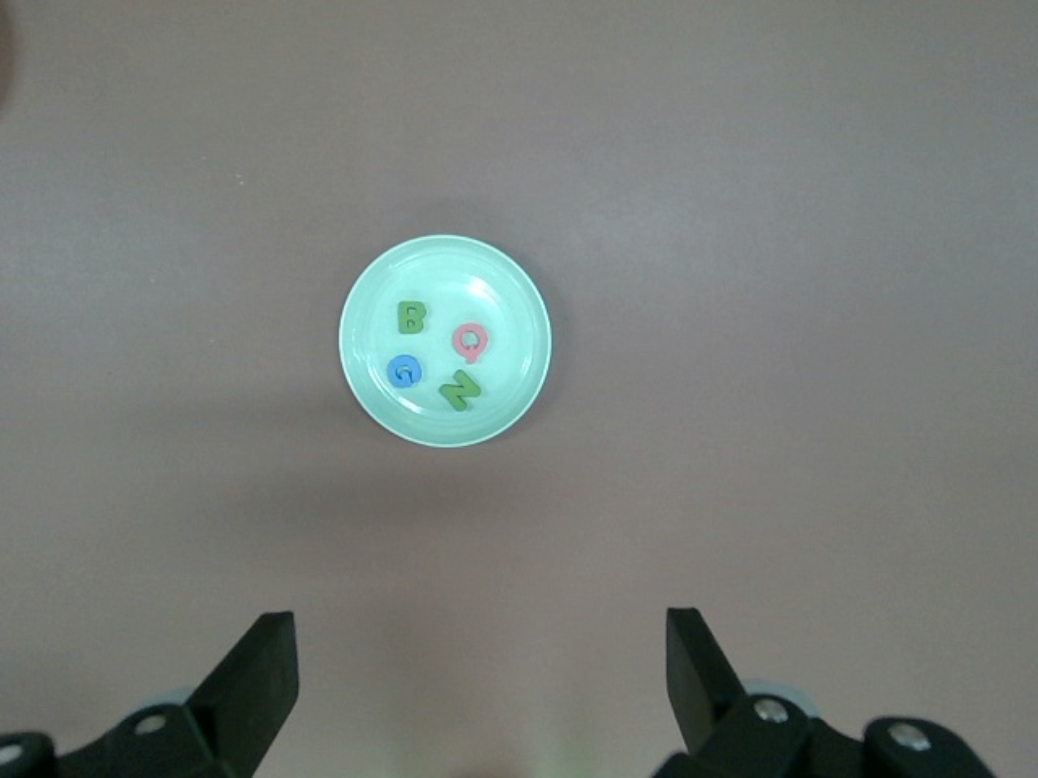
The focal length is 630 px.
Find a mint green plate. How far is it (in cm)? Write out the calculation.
Location: (445, 331)
Opposite edges: (339, 341), (550, 341)
Apparent size = 550 - 339 = 211 px
True size ≈ 19.7 cm
Distance = focal length · true size / apparent size = 630 · 19.7 / 211 = 58.8 cm
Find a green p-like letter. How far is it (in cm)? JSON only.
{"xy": [412, 312], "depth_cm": 60.1}
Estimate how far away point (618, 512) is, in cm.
63.4
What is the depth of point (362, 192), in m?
0.590
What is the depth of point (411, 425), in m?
0.606
